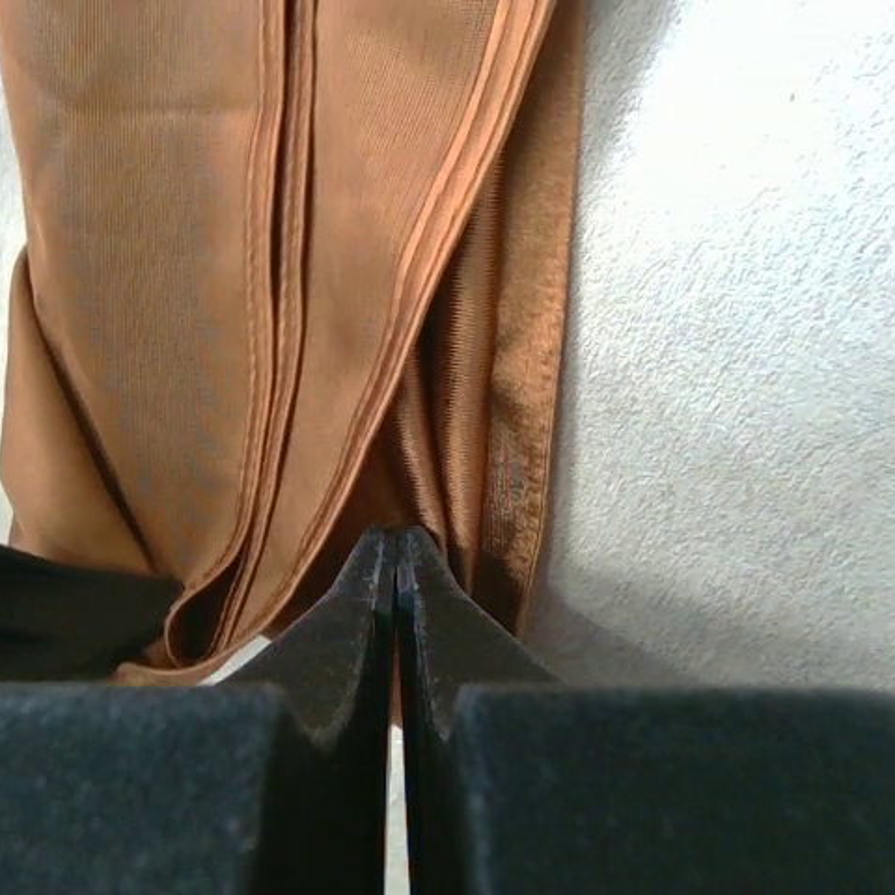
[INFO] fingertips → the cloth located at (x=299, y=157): 3 in.
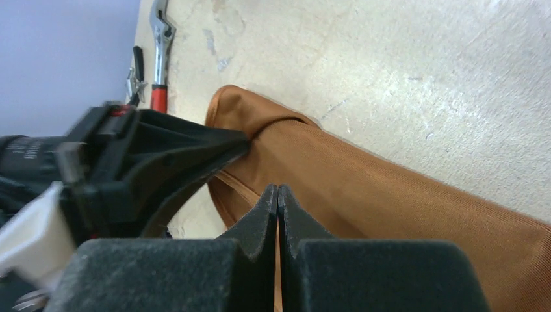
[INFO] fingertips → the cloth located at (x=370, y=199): 2 in.
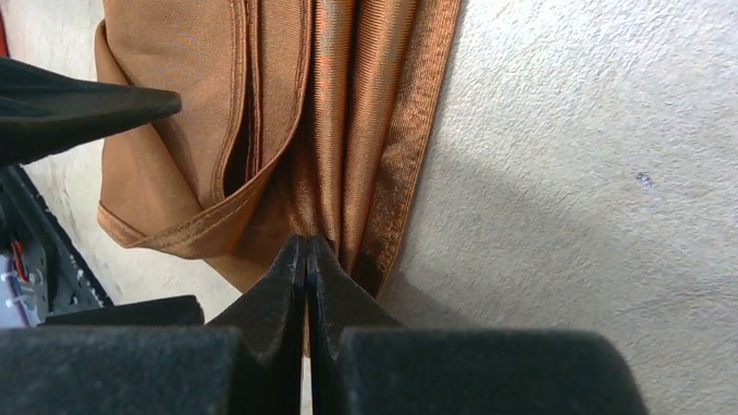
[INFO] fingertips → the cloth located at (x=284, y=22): 3 in.
